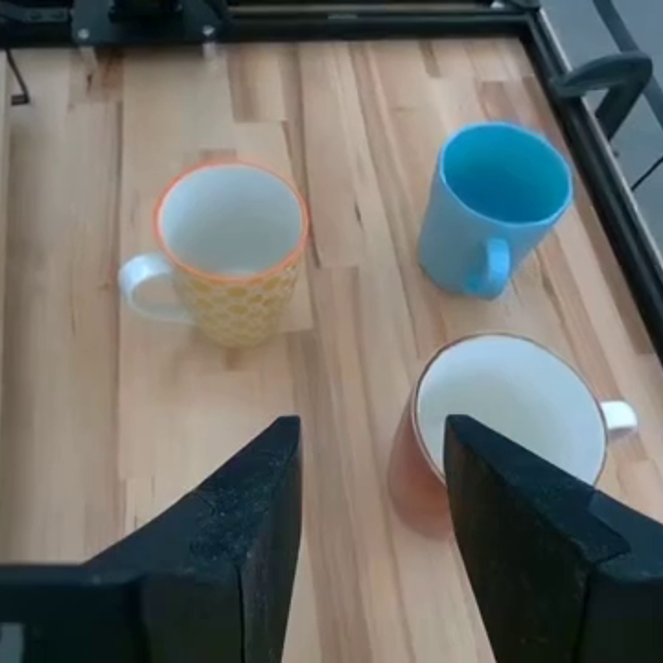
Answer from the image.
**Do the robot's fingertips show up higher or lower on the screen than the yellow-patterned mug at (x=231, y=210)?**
Lower.

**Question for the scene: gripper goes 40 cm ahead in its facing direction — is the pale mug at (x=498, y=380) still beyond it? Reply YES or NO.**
NO.

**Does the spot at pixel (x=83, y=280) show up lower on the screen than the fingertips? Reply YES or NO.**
NO.

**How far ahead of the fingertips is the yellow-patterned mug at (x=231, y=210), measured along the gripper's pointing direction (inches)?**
10.9 in.

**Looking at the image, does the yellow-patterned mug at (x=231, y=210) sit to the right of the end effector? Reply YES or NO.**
NO.

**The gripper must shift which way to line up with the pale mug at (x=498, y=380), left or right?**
Right.

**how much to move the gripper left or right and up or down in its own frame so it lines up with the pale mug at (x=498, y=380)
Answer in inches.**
Right 2.8 in, down 2.7 in.

